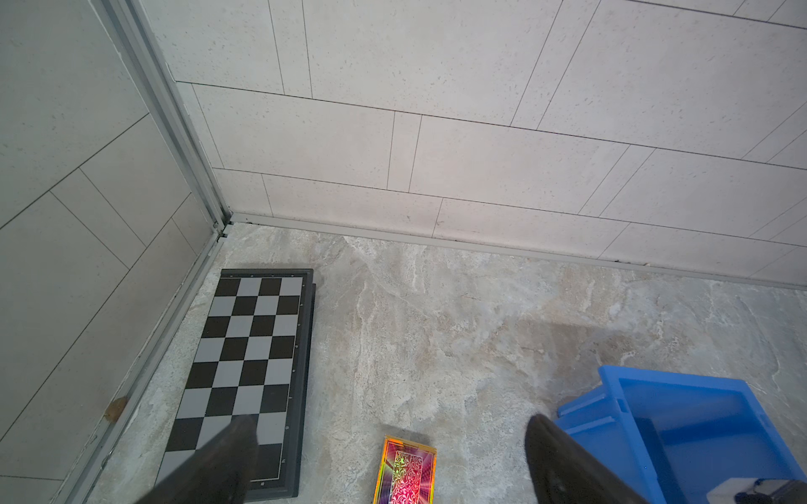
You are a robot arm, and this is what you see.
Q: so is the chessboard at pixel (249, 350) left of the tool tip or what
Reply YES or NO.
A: YES
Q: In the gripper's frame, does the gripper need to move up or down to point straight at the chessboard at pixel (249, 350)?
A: down
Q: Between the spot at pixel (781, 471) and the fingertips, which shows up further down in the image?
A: the spot at pixel (781, 471)
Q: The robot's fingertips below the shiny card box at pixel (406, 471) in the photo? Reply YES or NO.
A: NO
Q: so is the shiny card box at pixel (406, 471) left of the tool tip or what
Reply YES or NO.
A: NO
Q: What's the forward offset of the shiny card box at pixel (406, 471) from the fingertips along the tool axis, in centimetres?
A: 10.4
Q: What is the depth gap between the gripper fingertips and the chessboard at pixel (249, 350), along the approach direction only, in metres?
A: 0.186
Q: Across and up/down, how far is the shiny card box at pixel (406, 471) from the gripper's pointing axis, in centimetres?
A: 1.1 to the right / 22.8 down
